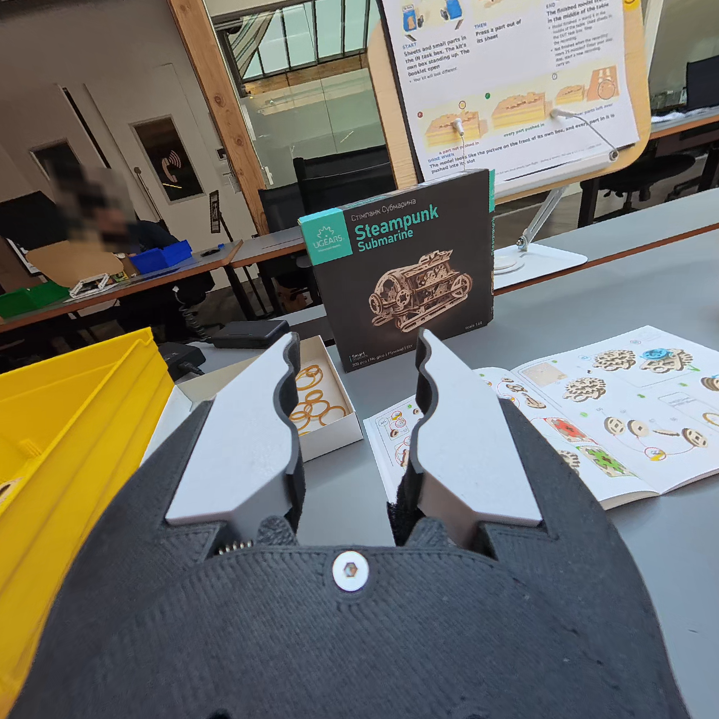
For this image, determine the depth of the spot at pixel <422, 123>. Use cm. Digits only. 37.1
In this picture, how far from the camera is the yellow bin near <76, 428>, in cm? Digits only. 20.5
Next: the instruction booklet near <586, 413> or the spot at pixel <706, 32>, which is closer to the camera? instruction booklet near <586, 413>
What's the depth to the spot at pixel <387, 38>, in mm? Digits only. 351
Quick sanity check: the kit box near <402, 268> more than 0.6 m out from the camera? No.
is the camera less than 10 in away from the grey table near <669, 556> Yes.
